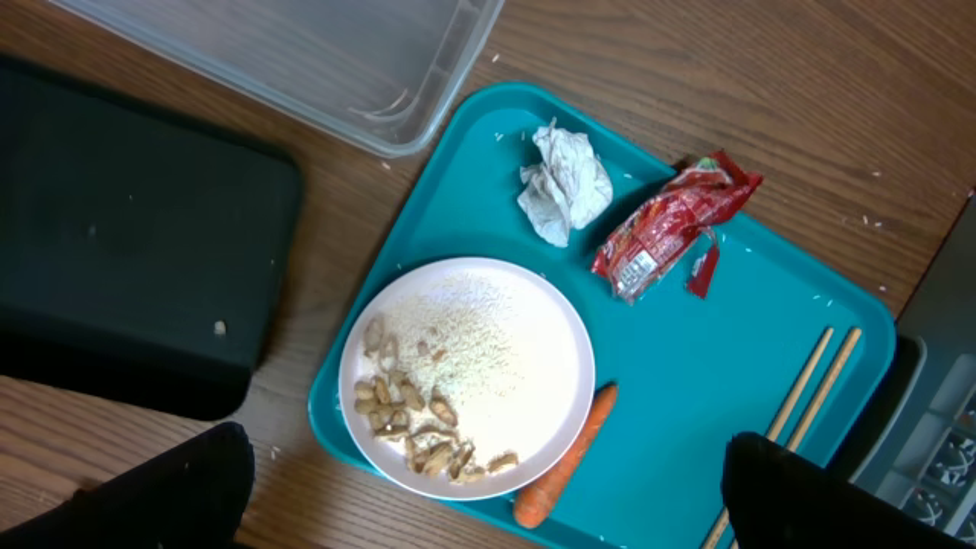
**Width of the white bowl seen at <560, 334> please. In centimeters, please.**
18.5cm.

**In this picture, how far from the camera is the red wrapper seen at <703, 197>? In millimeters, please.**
351mm.

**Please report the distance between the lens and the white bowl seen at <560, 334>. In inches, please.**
14.6in.

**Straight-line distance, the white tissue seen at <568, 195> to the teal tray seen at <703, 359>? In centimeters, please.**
18.7cm.

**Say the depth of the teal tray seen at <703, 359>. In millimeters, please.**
402mm.

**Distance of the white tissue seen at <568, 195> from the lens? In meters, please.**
0.327m.

